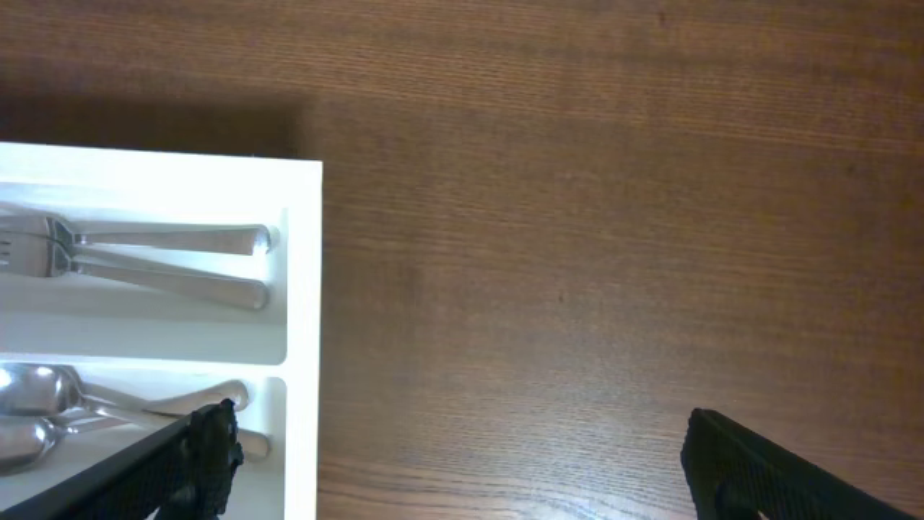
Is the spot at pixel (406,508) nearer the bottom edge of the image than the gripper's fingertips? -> Yes
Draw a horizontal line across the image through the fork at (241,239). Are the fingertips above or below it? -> Below
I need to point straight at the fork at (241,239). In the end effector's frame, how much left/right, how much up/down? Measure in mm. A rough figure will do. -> 143 mm left / 44 mm down
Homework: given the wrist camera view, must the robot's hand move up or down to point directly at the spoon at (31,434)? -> Down
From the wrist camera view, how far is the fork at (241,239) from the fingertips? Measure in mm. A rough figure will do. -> Roughly 258 mm
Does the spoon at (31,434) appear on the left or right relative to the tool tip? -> Left
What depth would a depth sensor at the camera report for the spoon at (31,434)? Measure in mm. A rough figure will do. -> Roughly 308 mm
